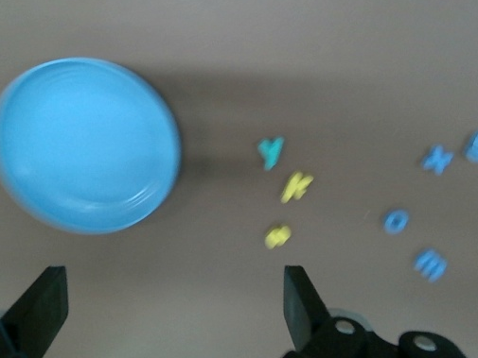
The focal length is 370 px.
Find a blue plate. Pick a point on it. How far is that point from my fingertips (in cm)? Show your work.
Where the fingertips would meet: pixel (176, 273), depth ≈ 16.4 cm
Blue plate: pixel (84, 141), depth ≈ 40.5 cm
Forward = object depth − fingertip depth = 40.5 − 16.4 = 24.1 cm
Right of the fingertips ≈ -11.7 cm
Down from the fingertips ≈ -5.6 cm
Straight-line distance = √(forward² + right² + down²) = √(24.1² + (-11.7)² + (-5.6)²) = 27.4 cm
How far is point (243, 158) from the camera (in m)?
0.418
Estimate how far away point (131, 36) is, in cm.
37.9
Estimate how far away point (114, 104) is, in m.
0.391
